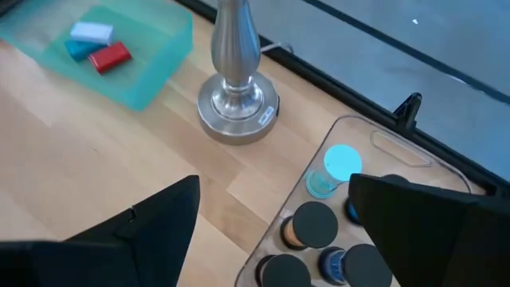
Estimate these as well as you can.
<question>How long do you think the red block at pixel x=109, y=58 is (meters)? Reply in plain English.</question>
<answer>The span of the red block at pixel x=109, y=58 along its longest direction is 0.063m.</answer>
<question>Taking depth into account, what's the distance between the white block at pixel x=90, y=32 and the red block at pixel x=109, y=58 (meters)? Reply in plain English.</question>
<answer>The direct distance between the white block at pixel x=90, y=32 and the red block at pixel x=109, y=58 works out to 0.059m.</answer>
